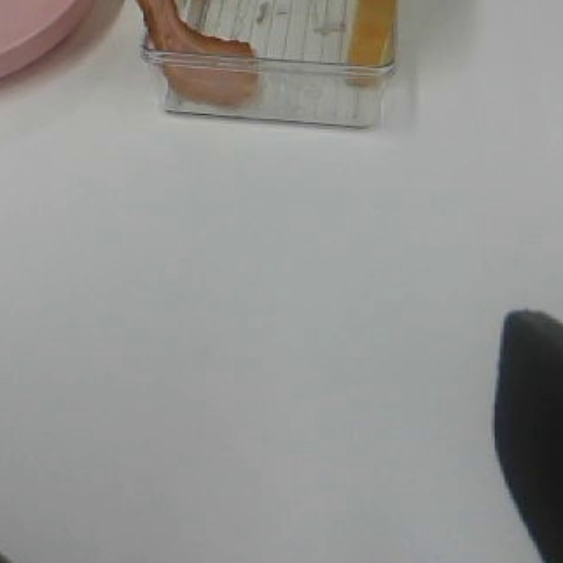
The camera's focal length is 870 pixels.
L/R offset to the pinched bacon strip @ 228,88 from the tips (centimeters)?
right by 1.9 centimeters
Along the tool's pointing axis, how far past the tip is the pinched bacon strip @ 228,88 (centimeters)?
34.7 centimeters
